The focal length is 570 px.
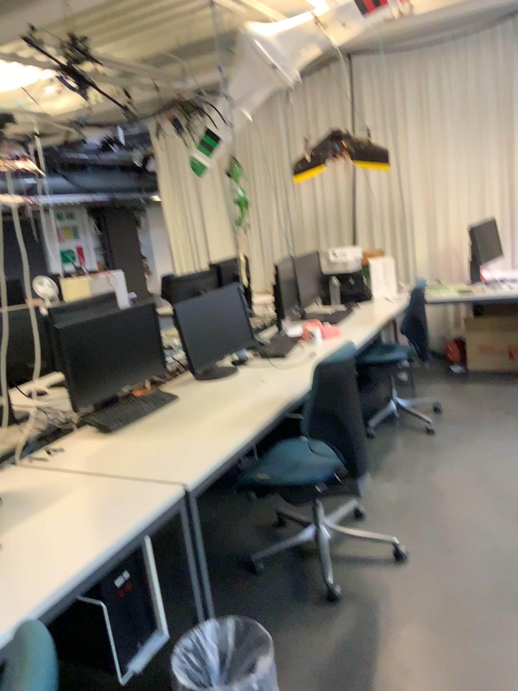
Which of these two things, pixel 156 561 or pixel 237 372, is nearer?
pixel 156 561

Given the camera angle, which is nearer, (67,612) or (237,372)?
(67,612)

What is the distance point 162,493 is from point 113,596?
374 millimetres

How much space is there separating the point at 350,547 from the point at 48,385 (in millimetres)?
1549

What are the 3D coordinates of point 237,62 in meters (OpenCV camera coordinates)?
(-0.14, -1.79, 3.65)

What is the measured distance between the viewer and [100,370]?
8.11ft

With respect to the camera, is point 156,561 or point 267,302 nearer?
point 156,561

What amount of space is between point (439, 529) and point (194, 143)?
228cm

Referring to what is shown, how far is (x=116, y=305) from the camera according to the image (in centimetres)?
279

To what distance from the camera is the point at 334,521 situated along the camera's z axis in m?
2.76

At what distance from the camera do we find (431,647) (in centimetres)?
200

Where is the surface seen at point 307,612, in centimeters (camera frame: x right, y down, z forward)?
(19, 105, 225)

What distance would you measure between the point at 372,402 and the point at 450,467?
0.59 metres

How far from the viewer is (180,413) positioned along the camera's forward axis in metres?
2.57

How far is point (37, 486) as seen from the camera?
1972 mm

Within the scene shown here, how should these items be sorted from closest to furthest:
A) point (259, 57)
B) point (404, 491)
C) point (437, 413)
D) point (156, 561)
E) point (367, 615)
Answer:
point (156, 561)
point (367, 615)
point (404, 491)
point (259, 57)
point (437, 413)

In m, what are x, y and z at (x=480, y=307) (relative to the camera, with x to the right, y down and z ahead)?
(1.82, -0.29, 4.74)

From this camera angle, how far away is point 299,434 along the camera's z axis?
275 centimetres

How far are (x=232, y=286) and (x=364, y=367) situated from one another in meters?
0.90

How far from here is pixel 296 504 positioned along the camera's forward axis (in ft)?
9.05

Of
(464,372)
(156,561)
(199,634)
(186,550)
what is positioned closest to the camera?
(199,634)

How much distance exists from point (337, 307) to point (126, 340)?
7.25 feet

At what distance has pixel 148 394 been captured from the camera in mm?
2891
